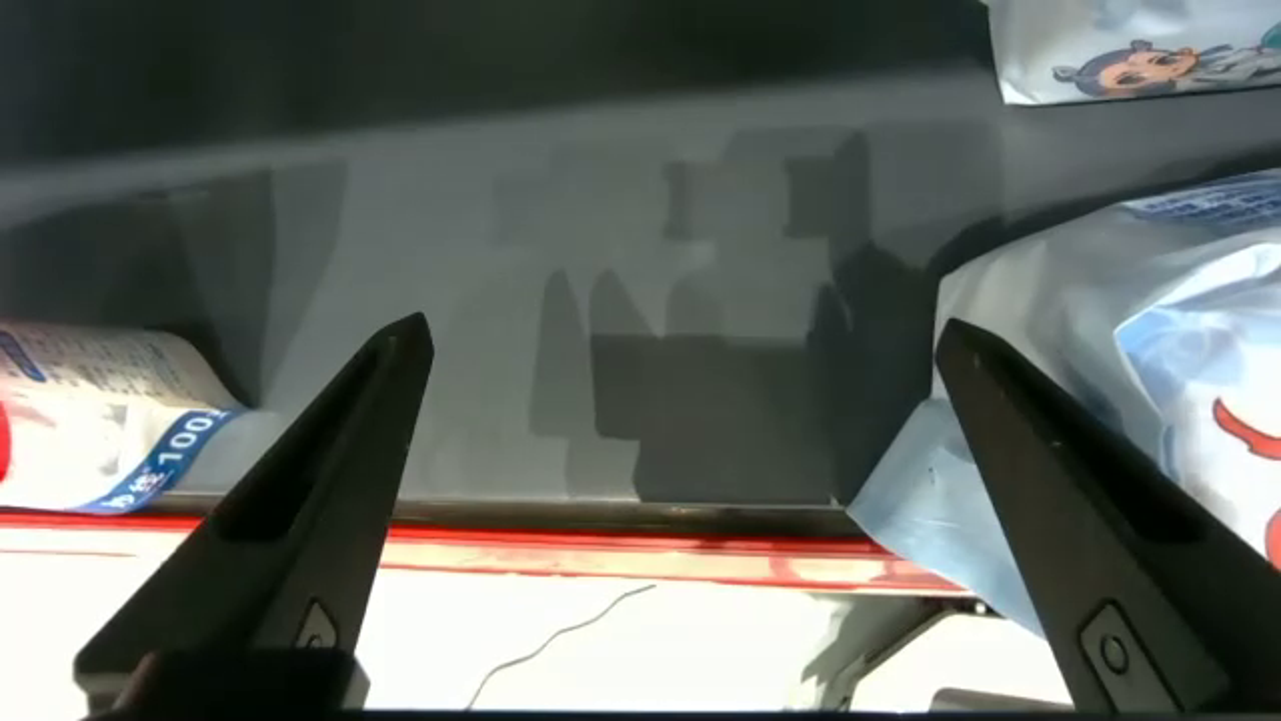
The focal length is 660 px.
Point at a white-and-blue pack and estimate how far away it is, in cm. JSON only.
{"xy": [101, 401], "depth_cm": 18.3}
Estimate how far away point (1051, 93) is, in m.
0.179
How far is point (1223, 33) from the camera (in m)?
0.140
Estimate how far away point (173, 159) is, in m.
0.249
